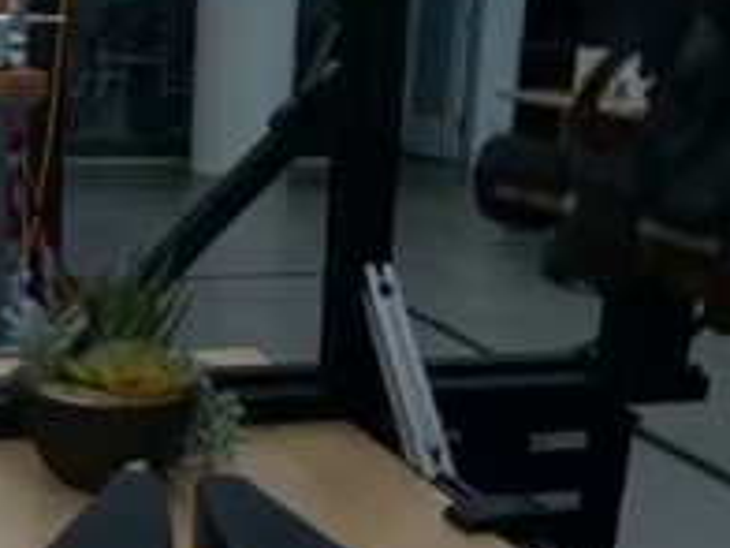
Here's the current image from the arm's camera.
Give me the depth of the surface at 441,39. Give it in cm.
548.8 cm
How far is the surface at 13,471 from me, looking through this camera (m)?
0.696 m
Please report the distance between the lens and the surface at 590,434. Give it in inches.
37.1 in
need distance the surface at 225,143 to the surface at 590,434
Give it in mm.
4578 mm
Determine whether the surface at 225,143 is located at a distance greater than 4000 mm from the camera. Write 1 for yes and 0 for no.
1
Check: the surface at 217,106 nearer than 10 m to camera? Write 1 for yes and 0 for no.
1
